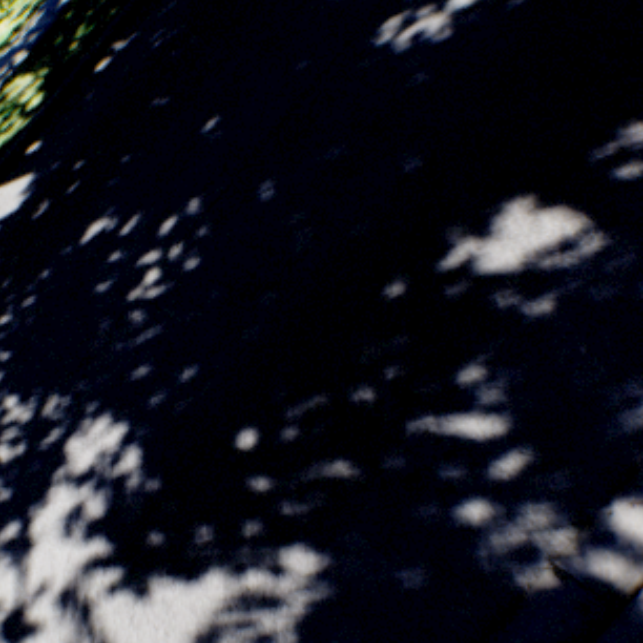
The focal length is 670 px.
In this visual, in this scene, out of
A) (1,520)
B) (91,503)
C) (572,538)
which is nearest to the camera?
(572,538)

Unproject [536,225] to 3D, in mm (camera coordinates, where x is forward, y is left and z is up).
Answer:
(4360, -1245, 550)

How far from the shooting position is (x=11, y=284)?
7208mm

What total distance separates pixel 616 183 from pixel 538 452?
1.69 metres

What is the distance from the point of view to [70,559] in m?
4.69

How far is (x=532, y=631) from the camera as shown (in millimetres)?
3210

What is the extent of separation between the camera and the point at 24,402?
5960 mm

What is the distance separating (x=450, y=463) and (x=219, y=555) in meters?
1.56

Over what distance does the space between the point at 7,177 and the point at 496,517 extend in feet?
26.0

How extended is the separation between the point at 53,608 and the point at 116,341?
7.45 feet

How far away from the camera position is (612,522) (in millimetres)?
3320

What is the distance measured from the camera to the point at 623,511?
333 centimetres

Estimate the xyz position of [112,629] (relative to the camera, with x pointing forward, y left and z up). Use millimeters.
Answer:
(4218, 1413, -2078)

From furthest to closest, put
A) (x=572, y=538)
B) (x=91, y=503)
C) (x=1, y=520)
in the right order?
1. (x=1, y=520)
2. (x=91, y=503)
3. (x=572, y=538)

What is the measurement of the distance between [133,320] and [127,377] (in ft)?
1.93

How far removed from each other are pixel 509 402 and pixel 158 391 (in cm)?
265

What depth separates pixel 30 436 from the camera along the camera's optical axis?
566cm

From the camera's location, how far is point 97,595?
4414 millimetres

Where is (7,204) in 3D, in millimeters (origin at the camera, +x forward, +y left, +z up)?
(8325, 4122, 1499)

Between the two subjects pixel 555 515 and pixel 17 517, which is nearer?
pixel 555 515

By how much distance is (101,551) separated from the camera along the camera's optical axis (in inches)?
181

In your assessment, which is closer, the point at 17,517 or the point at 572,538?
the point at 572,538
